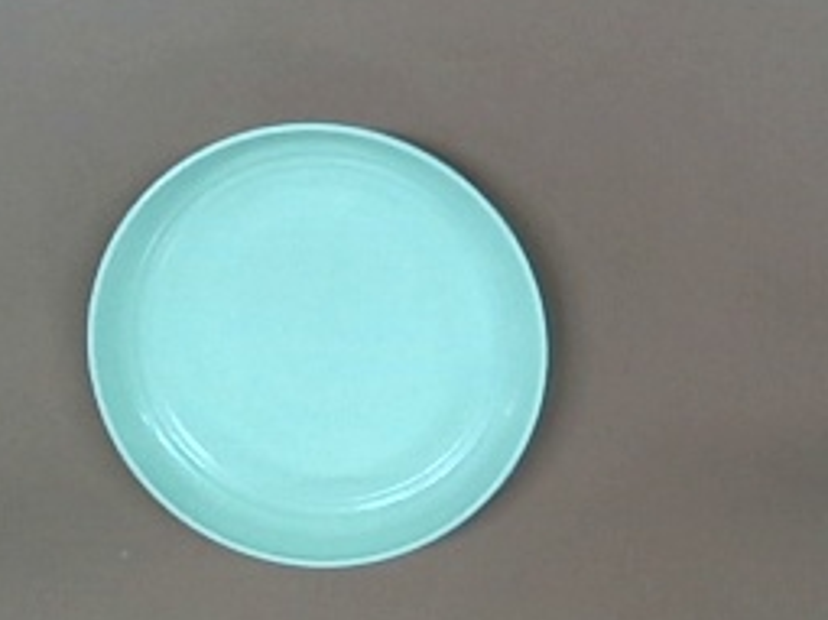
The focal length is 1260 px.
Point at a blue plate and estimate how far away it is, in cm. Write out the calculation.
Pixel: (313, 316)
Endpoints: (89, 345), (547, 345)
Apparent span = 547 - 89 = 458 px
Actual span ~ 19.8 cm
Distance = focal length * actual span / apparent span = 1260 * 19.8 / 458 = 54.5 cm
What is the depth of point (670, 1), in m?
0.533
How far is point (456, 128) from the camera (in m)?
0.546
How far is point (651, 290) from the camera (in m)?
0.559
